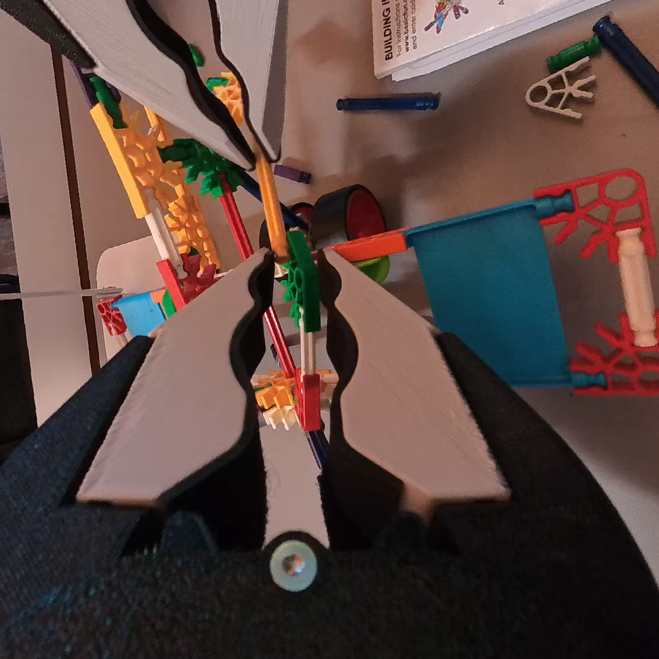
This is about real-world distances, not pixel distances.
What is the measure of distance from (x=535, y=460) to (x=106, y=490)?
6.8 centimetres

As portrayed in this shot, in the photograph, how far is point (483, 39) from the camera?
17.7cm

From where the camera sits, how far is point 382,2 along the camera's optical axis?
0.625 ft

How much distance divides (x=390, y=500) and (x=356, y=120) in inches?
8.10

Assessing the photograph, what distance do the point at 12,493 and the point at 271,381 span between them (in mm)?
128

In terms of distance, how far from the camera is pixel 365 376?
0.085m

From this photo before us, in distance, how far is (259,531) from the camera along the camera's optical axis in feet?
0.993

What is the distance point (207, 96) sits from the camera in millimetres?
135

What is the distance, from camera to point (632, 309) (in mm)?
116

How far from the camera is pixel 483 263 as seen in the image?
0.437 ft

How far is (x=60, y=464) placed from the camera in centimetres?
6.6

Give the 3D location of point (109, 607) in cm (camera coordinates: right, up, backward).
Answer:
(-2.5, -3.1, -4.9)

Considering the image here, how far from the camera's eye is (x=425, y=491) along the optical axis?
0.219 feet

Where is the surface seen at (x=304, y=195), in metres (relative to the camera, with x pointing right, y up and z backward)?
(-0.016, 0.082, -0.245)

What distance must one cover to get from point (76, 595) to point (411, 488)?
4.6 cm

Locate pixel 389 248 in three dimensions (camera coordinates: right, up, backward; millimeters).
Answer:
(20, 27, -138)
